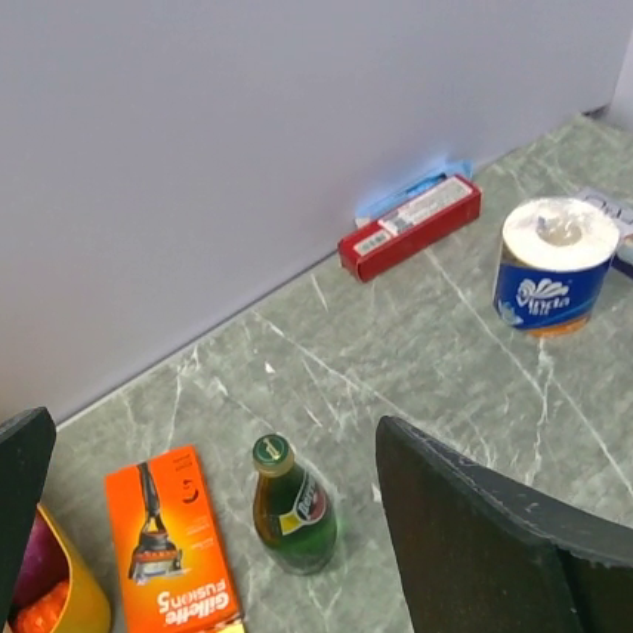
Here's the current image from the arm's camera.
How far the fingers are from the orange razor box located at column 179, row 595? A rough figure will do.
42 centimeters
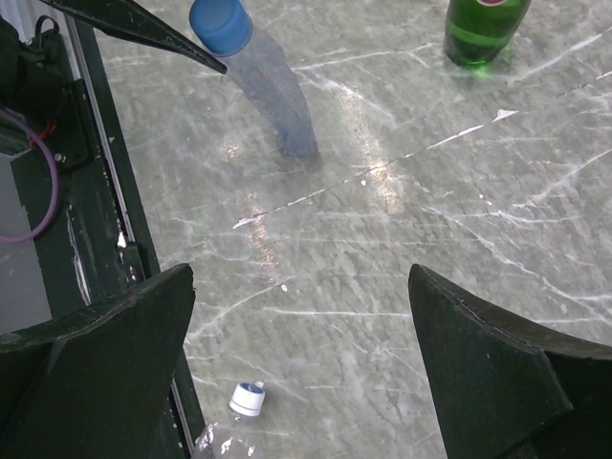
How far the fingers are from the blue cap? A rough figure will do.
16 centimeters
